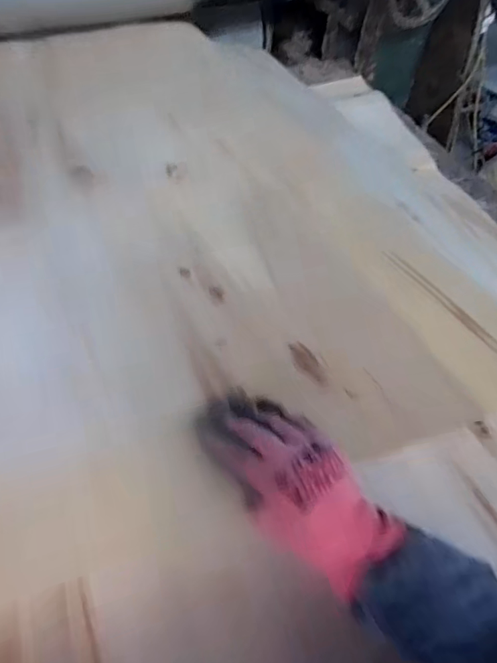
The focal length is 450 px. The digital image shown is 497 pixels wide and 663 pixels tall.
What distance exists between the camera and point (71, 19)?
1024mm

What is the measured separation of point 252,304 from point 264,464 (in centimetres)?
21.0

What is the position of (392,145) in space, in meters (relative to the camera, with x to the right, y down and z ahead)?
(0.284, -0.368, 0.877)

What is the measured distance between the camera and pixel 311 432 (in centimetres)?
36.2

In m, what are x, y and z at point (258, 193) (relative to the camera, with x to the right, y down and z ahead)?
(0.014, -0.207, 0.658)

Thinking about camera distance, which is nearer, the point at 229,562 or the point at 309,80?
the point at 229,562

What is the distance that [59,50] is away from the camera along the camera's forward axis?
3.265 feet

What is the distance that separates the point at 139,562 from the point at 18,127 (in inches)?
29.83

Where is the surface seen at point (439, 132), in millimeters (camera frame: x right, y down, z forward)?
(576, -607, 1351)

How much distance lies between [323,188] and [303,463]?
45.3 centimetres

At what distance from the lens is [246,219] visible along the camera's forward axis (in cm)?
62.1

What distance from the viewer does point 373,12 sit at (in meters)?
1.023

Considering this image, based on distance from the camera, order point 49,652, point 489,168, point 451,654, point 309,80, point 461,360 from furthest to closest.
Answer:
1. point 489,168
2. point 309,80
3. point 461,360
4. point 49,652
5. point 451,654

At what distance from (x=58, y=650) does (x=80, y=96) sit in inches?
36.68

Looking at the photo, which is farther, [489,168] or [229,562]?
[489,168]

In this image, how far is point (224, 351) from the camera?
460mm

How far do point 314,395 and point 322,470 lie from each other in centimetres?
10.9

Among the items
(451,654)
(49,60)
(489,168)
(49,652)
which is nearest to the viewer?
(451,654)

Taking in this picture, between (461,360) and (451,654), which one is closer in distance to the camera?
(451,654)

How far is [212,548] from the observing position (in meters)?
0.415

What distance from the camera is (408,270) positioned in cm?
56.7

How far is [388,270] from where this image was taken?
562 millimetres

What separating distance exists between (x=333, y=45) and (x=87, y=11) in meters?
0.654
